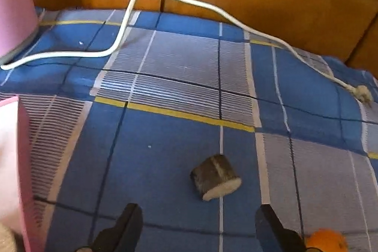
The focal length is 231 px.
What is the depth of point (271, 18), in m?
0.341
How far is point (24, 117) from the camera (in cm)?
16.2
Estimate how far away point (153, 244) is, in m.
0.151
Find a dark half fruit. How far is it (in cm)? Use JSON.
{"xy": [215, 177], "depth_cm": 16.2}
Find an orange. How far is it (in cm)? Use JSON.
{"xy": [329, 244], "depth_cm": 14.3}
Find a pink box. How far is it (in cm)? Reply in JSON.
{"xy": [24, 171], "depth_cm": 13.7}
